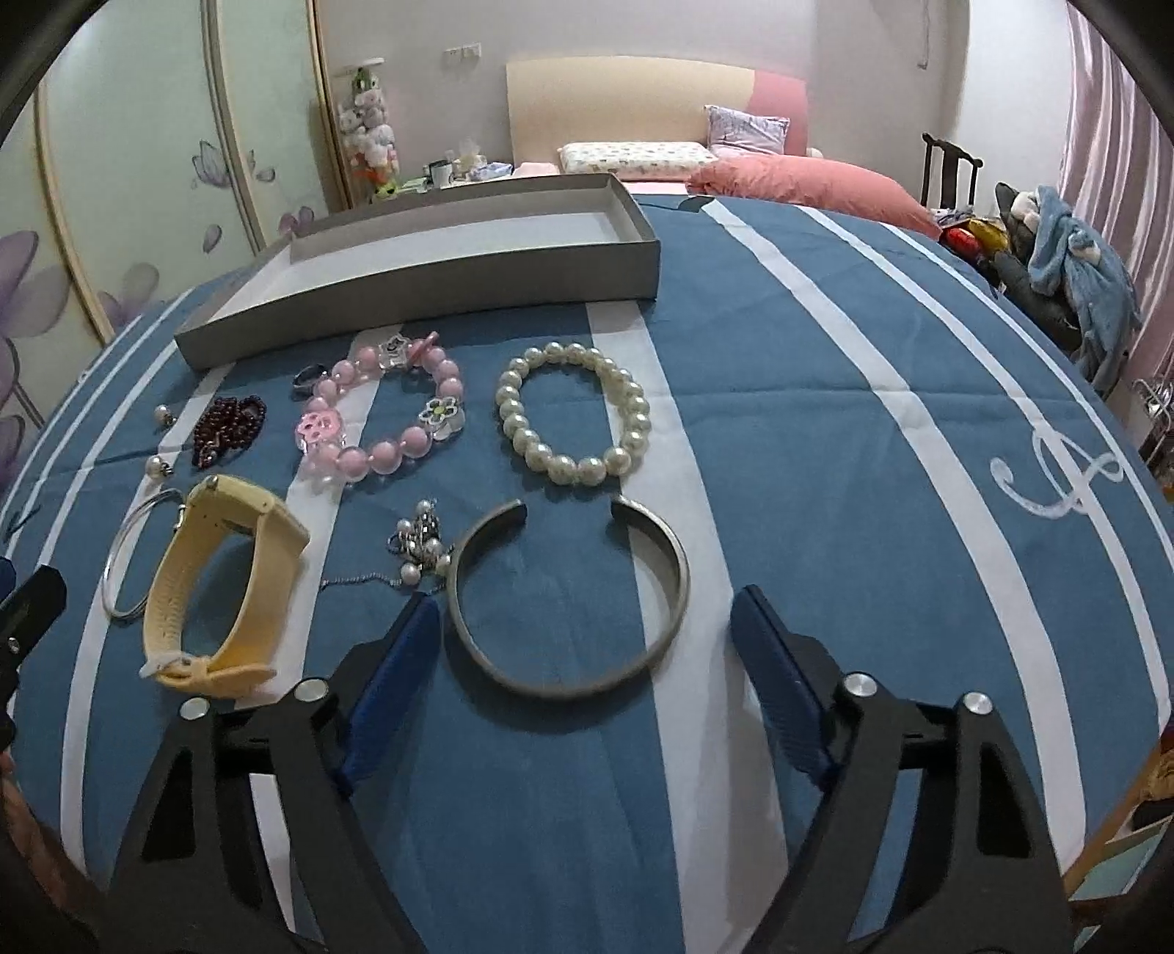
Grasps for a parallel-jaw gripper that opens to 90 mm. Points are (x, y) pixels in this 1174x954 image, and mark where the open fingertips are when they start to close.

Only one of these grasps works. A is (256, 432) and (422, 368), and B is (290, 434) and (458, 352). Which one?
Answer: B

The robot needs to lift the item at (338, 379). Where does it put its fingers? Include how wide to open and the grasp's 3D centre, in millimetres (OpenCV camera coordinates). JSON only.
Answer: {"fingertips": [[288, 452], [468, 364]], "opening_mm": 90, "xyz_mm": [-90, -30, 178]}

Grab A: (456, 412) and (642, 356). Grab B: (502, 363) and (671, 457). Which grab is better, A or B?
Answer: B

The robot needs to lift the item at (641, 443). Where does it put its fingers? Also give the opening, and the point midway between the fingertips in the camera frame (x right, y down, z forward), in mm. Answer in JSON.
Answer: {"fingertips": [[479, 436], [665, 397]], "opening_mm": 74, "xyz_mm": [-4, -23, 171]}

